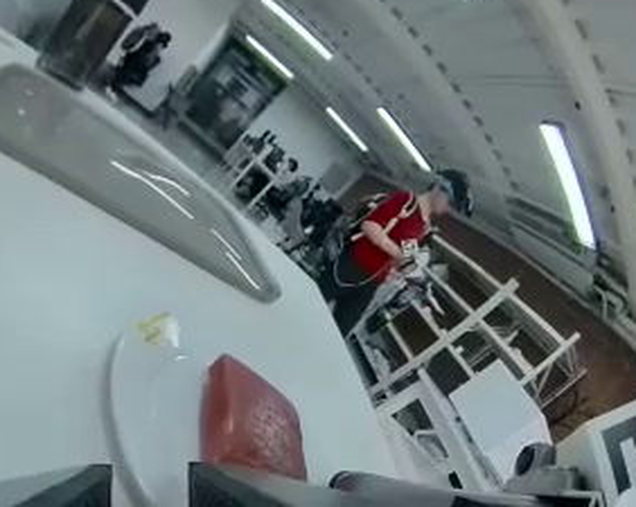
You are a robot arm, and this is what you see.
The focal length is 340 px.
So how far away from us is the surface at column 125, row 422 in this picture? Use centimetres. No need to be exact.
The surface at column 125, row 422 sits about 10 cm away.
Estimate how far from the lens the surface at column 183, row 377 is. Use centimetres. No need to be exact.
Roughly 16 cm.
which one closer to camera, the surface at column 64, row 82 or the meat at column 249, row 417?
The meat at column 249, row 417 is the nearer one.
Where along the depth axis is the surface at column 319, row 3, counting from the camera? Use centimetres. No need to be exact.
Maybe 420 cm.
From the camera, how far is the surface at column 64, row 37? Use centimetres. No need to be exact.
Roughly 33 cm.
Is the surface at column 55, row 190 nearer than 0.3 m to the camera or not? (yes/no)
Yes.
